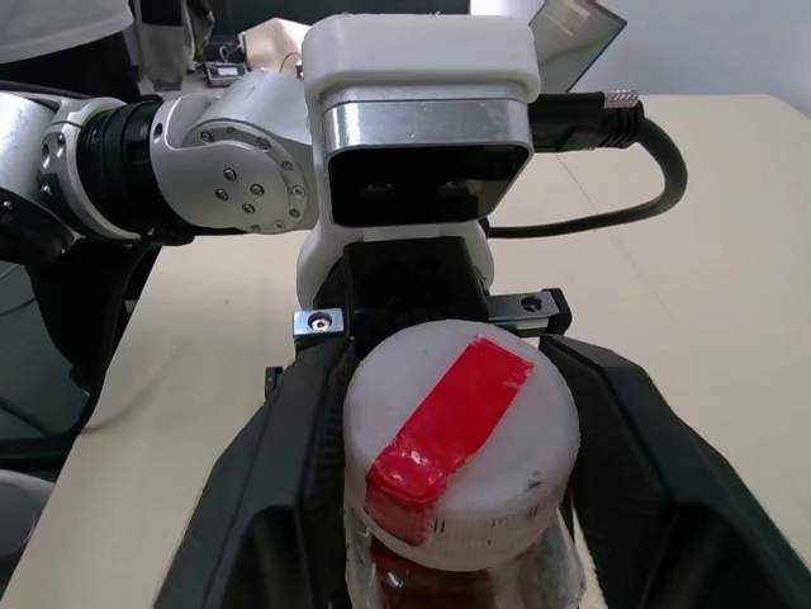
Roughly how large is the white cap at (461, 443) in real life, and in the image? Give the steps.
True size ~ 3.9 cm
Endpoints: (461, 321), (461, 570)
Size in pixels = 570 - 321 = 249 px
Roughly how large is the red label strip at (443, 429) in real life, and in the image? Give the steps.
True size ~ 3.3 cm
Endpoints: (382, 526), (498, 345)
Size in pixels = sqrt((498 - 382)**2 + (526 - 345)**2) = 215 px
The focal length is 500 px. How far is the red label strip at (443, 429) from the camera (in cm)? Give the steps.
Depth = focal length * true size / size in pixels = 500 * 3.3 / 215 = 7.7 cm
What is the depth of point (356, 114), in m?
0.09
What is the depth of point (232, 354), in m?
0.32
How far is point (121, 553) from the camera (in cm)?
22.8
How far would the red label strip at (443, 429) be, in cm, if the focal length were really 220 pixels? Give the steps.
Depth = focal length * true size / size in pixels = 220 * 3.3 / 215 = 3.4 cm
